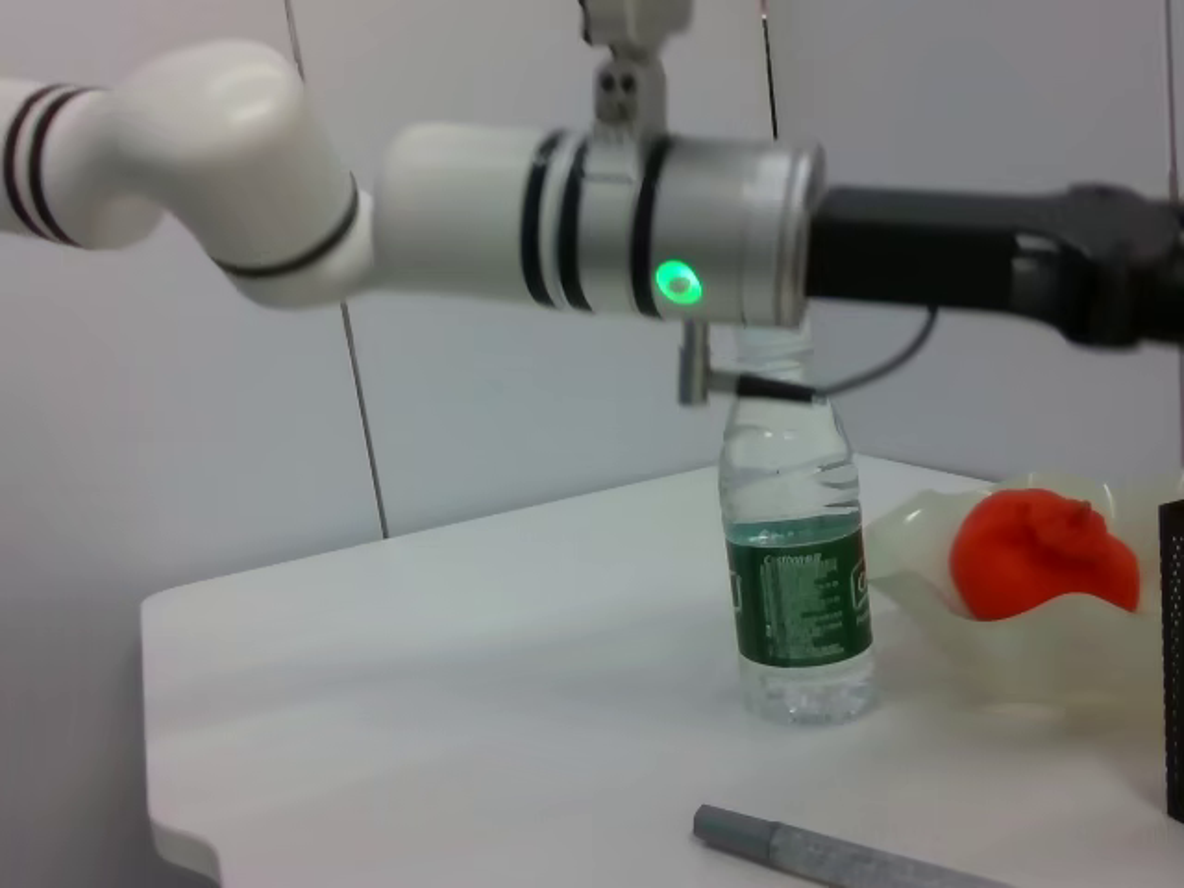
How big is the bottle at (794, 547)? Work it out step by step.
Physical size ≈ 13.8 cm
Opposite edges: (781, 402), (810, 722)
Size in the image = √((810 - 781)² + (722 - 402)²) = 321 px
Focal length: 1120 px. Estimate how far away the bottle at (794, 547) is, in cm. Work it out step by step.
Depth = focal length × physical size / size in the image = 1120 × 13.8 / 321 = 48.1 cm
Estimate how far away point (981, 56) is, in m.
0.78
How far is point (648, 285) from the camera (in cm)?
39.5
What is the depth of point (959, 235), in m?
0.36
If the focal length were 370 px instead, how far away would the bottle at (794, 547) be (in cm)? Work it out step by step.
Depth = focal length × physical size / size in the image = 370 × 13.8 / 321 = 15.9 cm
